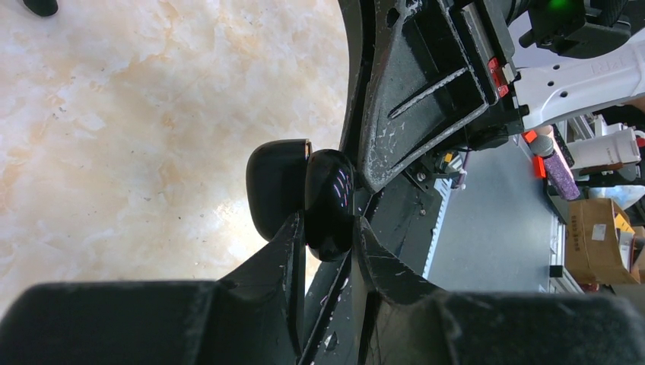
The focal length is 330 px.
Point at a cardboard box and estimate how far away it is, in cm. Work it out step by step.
Position in the image: (594, 265)
Opposite edges: (602, 198), (602, 283)
Apparent span = 283 − 198 = 85 px
Actual span ≈ 69.7 cm
Depth = focal length × actual span / apparent span = 330 × 69.7 / 85 = 270.6 cm
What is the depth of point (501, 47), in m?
0.160
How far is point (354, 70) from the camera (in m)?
0.175
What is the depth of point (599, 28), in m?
0.207
